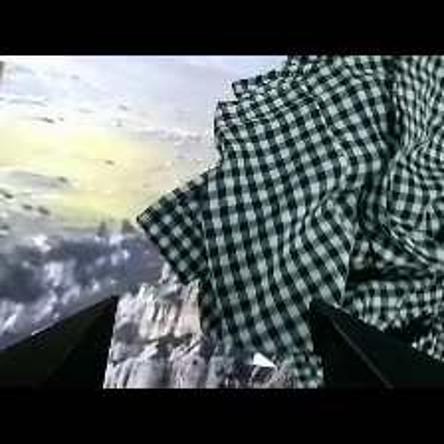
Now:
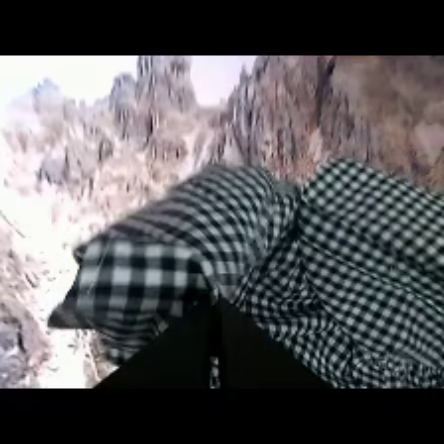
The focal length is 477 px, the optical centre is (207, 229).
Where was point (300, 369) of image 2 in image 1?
on the gripper
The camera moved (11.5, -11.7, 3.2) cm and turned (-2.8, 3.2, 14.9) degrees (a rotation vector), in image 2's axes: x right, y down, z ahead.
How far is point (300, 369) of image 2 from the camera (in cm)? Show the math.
Same point in image 1: it moves with the camera, so can't triangulate
Depth by eye ≈ 11.0 cm
